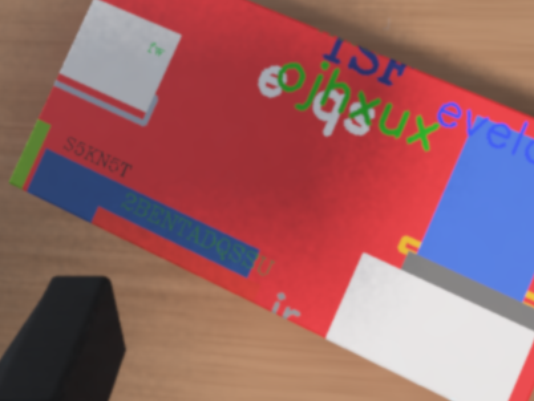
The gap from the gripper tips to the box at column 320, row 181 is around 102 millimetres.
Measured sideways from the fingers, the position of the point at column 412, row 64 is 25 millimetres right.
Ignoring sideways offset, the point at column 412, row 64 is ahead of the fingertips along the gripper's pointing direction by 145 millimetres.
